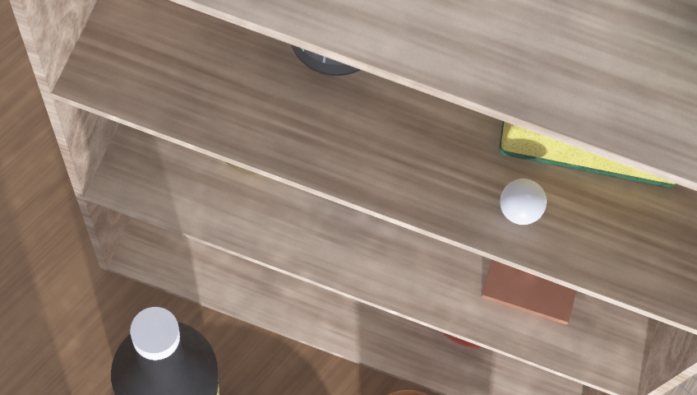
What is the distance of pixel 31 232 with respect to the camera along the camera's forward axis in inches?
42.11

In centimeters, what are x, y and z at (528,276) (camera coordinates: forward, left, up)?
(89.6, -13.6, -6.0)

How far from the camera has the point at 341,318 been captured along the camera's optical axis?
1059 millimetres

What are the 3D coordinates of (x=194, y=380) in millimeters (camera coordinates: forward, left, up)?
(818, 107, -127)

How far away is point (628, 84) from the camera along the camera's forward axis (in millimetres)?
571

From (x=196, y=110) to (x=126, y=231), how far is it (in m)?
0.360

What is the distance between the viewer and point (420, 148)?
0.741 m

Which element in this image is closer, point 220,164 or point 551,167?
point 551,167

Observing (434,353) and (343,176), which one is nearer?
(343,176)

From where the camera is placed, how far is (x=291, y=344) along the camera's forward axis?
1053 mm

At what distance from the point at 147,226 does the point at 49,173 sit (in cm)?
10.7

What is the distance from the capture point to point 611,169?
28.93 inches

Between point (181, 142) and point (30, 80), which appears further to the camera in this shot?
point (30, 80)

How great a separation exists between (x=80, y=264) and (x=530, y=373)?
0.415 m

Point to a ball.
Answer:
(523, 202)

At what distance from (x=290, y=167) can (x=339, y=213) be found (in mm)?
184

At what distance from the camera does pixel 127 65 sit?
744mm

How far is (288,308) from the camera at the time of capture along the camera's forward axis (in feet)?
3.470
